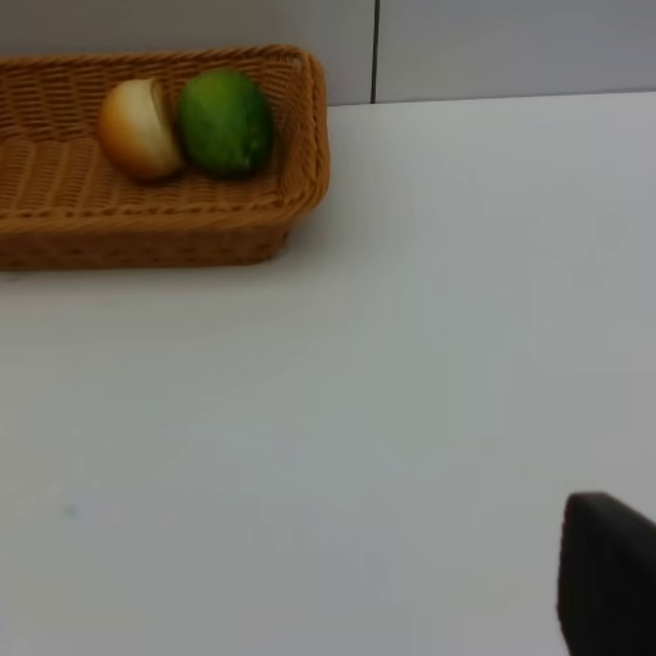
### What's the green fruit's width? Measure in centimeters. Reply in plain English.
Somewhere near 6.1 cm.

